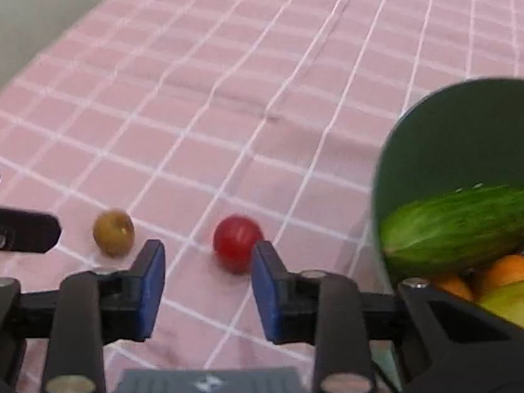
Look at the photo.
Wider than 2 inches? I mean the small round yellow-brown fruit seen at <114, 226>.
Nope
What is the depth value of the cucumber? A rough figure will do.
It's about 7 inches away.
